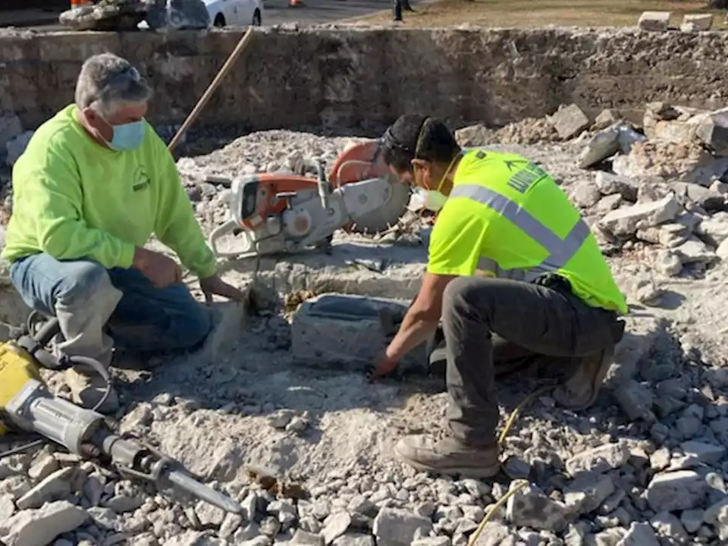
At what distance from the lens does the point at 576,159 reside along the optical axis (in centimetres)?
801

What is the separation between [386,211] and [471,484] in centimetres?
227

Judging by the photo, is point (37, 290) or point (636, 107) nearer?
point (37, 290)

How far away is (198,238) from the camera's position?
4707 mm

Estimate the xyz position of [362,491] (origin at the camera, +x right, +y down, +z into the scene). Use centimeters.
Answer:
(-1, 78, 370)

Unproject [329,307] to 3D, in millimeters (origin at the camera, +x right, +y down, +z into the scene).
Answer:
(-157, 157, 4695)

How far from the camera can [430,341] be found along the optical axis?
13.9ft

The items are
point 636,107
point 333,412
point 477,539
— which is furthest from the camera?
point 636,107

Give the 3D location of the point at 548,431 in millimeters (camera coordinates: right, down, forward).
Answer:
(707, 606, 3938)

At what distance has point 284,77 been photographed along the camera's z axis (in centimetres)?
1005

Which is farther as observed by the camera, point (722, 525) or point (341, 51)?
point (341, 51)

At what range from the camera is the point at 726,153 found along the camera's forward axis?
7593 millimetres

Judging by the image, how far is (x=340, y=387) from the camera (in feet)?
14.1

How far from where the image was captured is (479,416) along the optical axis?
3627 millimetres

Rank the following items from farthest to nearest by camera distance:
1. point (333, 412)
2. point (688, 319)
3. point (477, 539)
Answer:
point (688, 319) > point (333, 412) > point (477, 539)

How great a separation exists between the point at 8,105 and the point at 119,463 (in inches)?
262

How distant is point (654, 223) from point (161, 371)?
9.45 ft

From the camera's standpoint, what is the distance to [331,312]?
4641 mm

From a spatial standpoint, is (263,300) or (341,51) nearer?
(263,300)

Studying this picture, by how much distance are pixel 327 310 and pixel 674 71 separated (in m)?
5.93

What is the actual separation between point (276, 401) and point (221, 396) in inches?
9.5

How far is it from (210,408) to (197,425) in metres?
0.14

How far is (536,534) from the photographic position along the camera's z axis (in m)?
3.51
